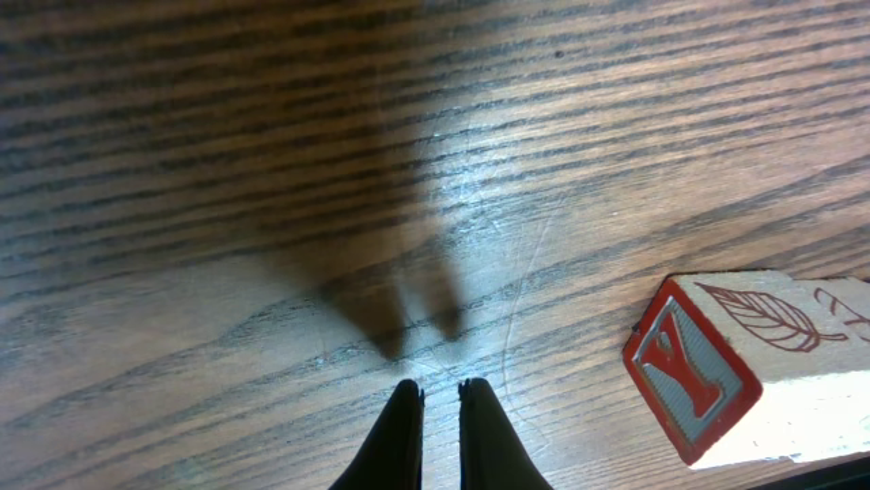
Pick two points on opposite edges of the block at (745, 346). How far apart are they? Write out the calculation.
Real size ≈ 3.9 cm
Edge pixels: (741, 272), (753, 459)
Size in the image = √((753 − 741)² + (459 − 272)²) = 187 px
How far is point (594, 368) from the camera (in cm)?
11.6
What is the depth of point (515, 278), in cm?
8.9
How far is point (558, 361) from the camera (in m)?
0.111
